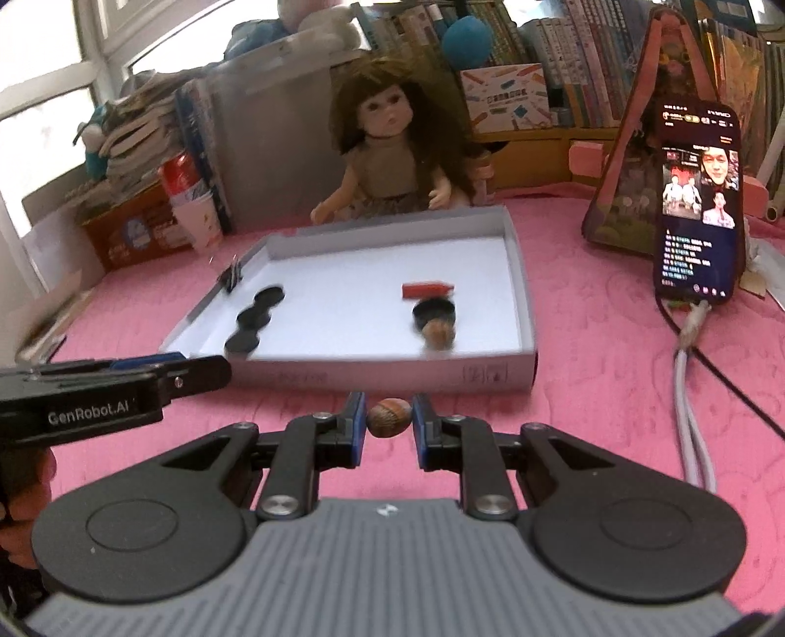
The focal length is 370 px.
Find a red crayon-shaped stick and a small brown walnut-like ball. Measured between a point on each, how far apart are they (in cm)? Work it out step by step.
Red crayon-shaped stick: at (429, 288), depth ≈ 31.5 cm
Small brown walnut-like ball: at (440, 332), depth ≈ 25.5 cm
Difference in the image plane ≈ 3.5 cm
Depth difference = 31.5 - 25.5 = 6.0 cm
Distance = sqrt(difference in the image plane^2 + depth difference^2) = sqrt(3.5^2 + 6.0^2) = 6.9 cm
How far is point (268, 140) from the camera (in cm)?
52.5
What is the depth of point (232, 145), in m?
0.535
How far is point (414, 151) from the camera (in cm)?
42.1
